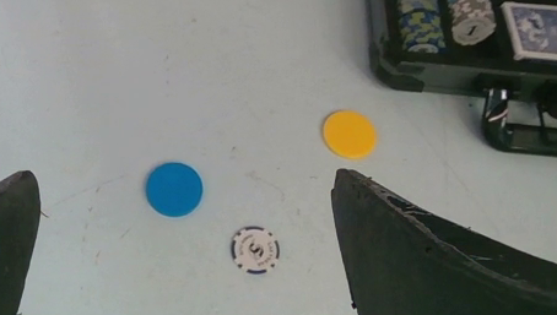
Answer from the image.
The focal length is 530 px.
Looking at this photo, what's the depth of the point at column 520, row 292? Measure in centimeters.
7.3
How far off is the point at column 307, row 121 from whoever took this picture? Measure in centimeters.
51.5
I'm wondering how far the point at column 472, row 102 is from the point at column 433, row 130. Measure in centimeters.
5.8
What's the depth to the point at column 68, row 132? Measure in centimeters.
46.5
Please report the distance between the lens and the point at column 293, row 313. Measure in centimeters.
43.3
depth check: the point at column 146, row 208 vs the point at column 433, row 130, which is farther
point at column 433, row 130
Camera-to-point at column 472, row 102 range? Measure in centimeters.
55.8
